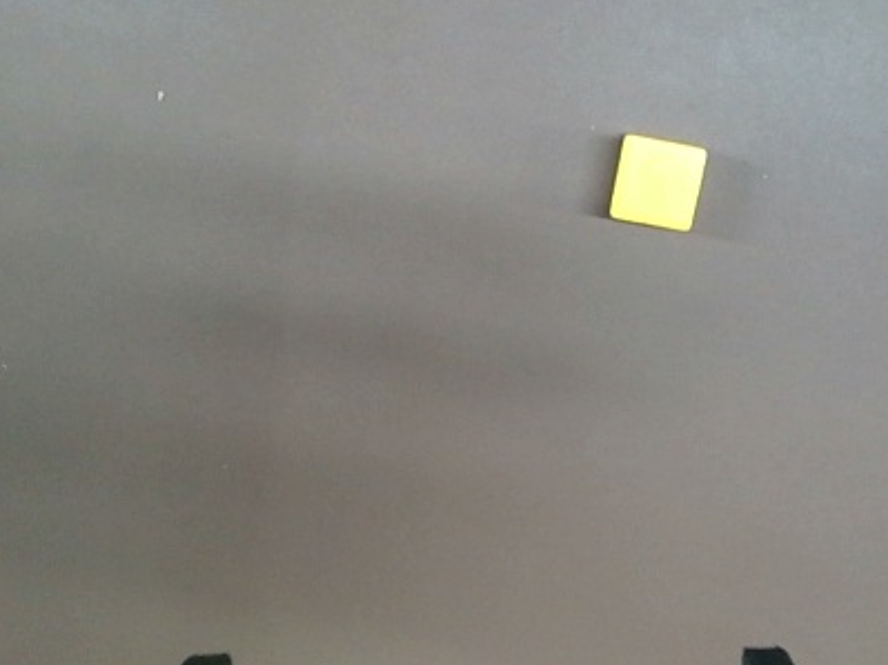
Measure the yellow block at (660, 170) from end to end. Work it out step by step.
Actual size ≈ 5.2 cm
Endpoints: (650, 225), (666, 140)
Size in the image = √((666 - 650)² + (225 - 140)²) = 86 px
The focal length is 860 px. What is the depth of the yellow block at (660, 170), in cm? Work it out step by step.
Distance from the camera = focal length × actual size / size in the image = 860 × 5.2 / 86 = 52.0 cm
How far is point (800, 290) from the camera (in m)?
0.567
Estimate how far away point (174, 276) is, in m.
0.604
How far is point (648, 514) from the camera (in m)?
0.619
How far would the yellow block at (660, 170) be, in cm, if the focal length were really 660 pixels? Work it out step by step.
Distance from the camera = focal length × actual size / size in the image = 660 × 5.2 / 86 = 39.9 cm
